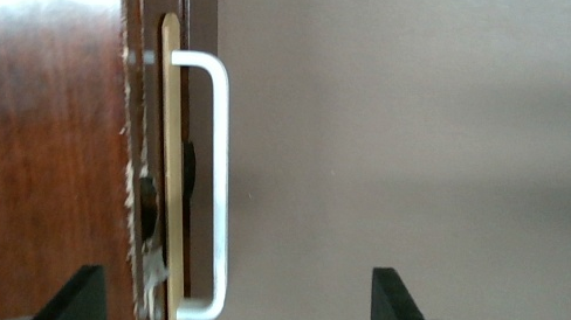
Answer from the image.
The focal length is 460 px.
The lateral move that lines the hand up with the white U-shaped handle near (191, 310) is 3.7 cm to the left.
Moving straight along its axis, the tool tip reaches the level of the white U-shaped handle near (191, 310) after 10.9 cm.
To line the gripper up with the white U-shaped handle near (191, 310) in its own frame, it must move 6.4 cm down.
